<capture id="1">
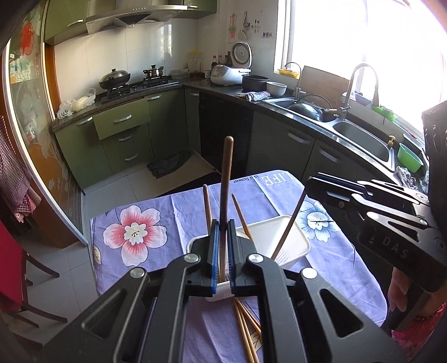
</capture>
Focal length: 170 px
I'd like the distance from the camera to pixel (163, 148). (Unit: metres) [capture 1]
1.69 m
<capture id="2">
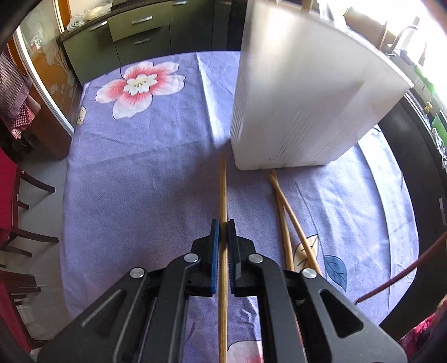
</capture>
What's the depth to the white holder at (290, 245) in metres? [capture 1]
0.19 m
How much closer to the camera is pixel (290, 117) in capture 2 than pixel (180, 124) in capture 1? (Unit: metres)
1.53 m
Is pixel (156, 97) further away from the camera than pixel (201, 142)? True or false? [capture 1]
False
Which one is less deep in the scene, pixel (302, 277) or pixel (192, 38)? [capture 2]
Pixel (302, 277)
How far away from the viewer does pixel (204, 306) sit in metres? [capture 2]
0.13 m
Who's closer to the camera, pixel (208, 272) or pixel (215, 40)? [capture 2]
Pixel (208, 272)
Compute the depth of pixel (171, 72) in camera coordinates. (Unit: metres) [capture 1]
1.70 m
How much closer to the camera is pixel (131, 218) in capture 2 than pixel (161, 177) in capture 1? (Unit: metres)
1.46 m
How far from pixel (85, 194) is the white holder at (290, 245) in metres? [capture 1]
1.90 m
